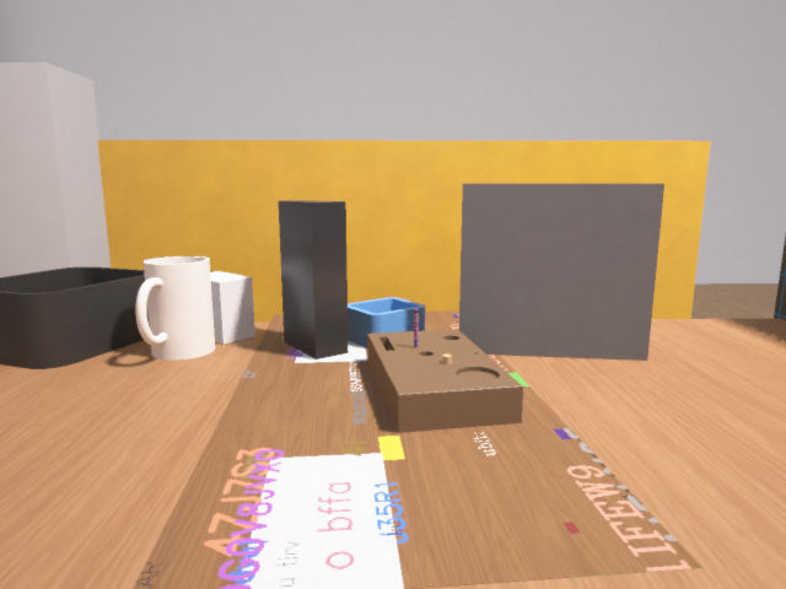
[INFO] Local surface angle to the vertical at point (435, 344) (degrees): 90
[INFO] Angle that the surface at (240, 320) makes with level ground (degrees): 90
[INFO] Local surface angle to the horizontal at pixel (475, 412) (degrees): 90
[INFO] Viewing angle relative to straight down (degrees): 79
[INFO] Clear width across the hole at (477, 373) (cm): 4
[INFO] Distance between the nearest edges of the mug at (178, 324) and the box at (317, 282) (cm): 8
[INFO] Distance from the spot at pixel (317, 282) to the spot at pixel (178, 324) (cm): 16
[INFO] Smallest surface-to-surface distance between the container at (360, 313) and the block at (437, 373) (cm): 4
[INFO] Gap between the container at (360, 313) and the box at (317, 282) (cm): 3
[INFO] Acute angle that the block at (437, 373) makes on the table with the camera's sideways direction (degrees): 80
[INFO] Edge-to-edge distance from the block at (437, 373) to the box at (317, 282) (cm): 4
